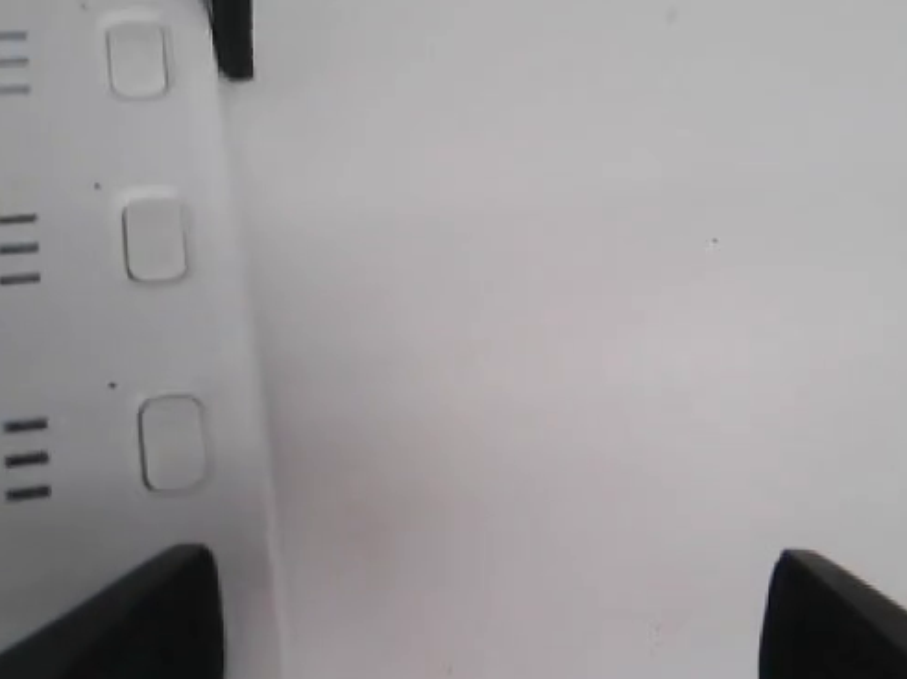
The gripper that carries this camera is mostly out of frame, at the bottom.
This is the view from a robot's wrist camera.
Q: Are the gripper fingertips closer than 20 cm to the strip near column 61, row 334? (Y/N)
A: Y.
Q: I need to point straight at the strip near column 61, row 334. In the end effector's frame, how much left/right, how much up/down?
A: Left 8.0 cm, up 2.5 cm.
